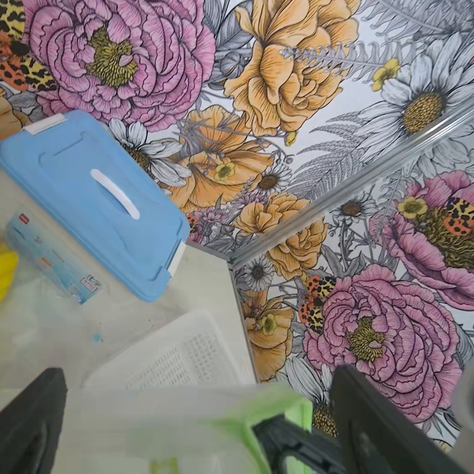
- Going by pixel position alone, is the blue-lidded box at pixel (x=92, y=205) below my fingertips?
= no
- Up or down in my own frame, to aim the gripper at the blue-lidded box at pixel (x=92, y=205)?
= down
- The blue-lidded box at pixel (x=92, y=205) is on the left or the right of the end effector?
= left
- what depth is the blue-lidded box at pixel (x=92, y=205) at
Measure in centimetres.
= 49.7
